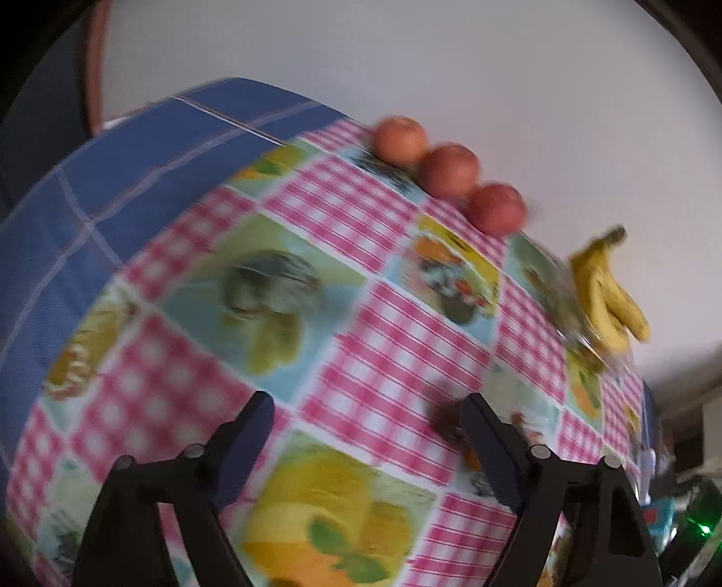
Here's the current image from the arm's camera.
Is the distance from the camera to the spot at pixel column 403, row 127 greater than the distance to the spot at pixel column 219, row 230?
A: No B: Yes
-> B
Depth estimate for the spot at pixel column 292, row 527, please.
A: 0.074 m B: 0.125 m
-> B
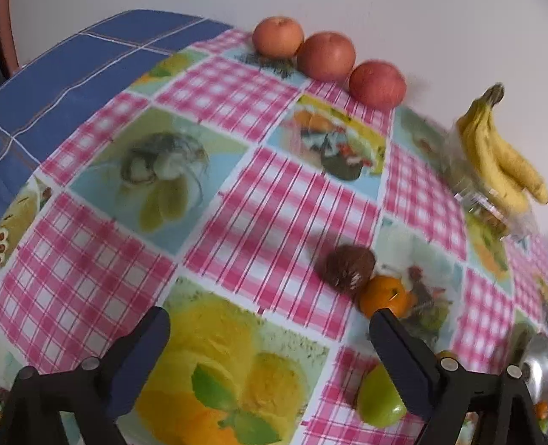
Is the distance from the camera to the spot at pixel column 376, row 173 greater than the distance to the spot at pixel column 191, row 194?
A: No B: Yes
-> B
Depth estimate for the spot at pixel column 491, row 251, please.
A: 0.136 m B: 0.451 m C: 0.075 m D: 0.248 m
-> D
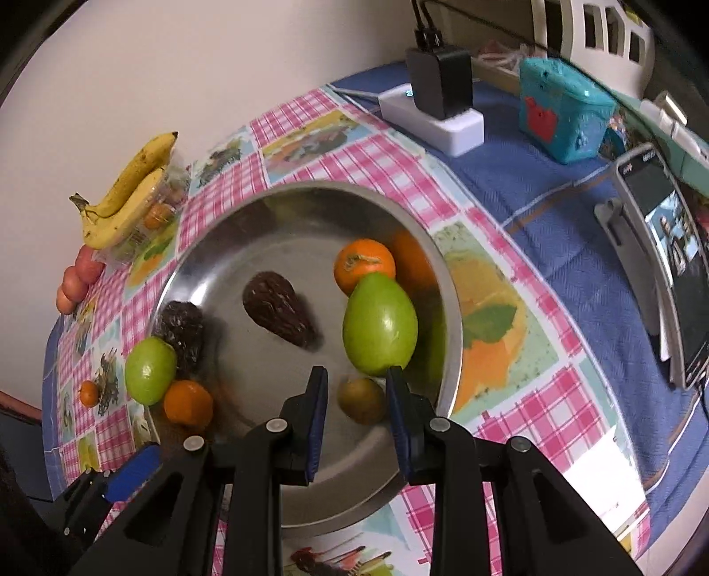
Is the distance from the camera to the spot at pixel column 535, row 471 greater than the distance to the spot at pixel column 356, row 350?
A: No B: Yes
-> A
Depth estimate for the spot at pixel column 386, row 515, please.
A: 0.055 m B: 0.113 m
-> B
